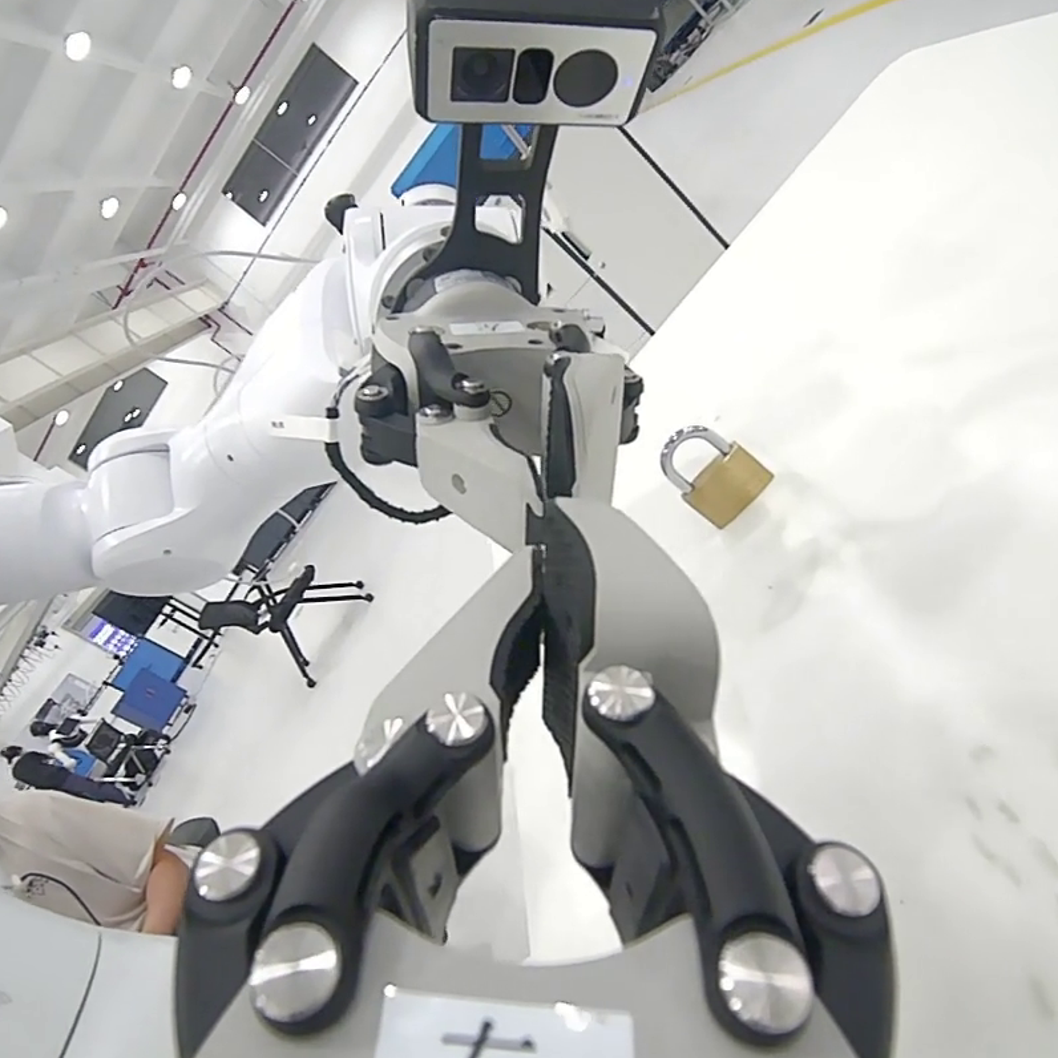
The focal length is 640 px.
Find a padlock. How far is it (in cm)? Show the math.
Position in the image: (722, 475)
Edges: (683, 498), (737, 444)
Apparent size = sqrt((737 - 683)^2 + (498 - 444)^2) = 76 px
Physical size ≈ 4.2 cm
Distance from the camera = focal length * physical size / apparent size = 640 * 4.2 / 76 = 35.4 cm
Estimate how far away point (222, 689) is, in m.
5.01
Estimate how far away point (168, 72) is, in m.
4.96
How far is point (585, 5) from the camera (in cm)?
15.7
